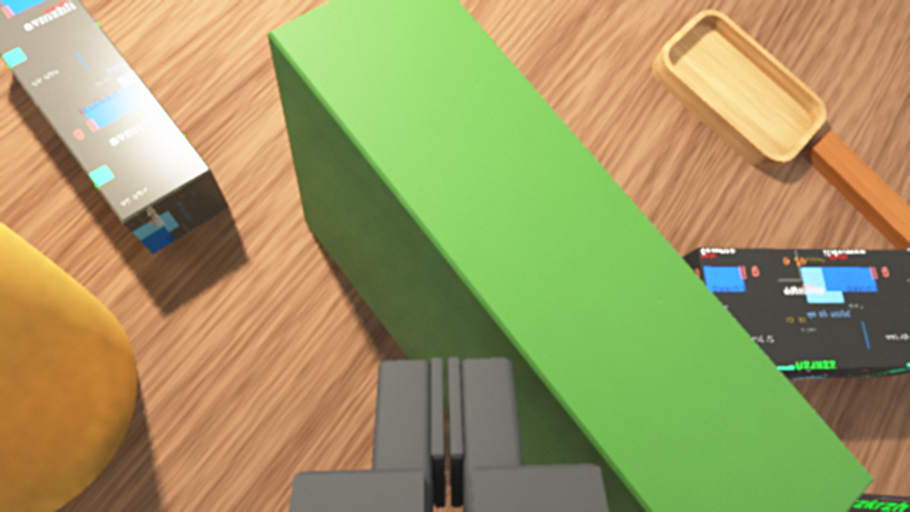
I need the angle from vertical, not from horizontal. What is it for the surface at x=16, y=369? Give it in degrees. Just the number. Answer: 1
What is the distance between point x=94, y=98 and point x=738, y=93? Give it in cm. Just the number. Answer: 28
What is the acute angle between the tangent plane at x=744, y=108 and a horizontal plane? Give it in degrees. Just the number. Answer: 0
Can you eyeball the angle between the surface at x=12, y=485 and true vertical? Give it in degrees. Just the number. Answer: 2
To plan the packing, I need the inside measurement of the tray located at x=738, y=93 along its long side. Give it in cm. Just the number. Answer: 7
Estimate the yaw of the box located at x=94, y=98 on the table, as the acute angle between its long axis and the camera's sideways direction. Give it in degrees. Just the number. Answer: 50
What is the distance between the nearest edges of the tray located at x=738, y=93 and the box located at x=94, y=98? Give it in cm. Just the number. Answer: 21
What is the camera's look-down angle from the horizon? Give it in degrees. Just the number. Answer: 70
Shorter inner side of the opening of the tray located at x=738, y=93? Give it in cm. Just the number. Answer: 4
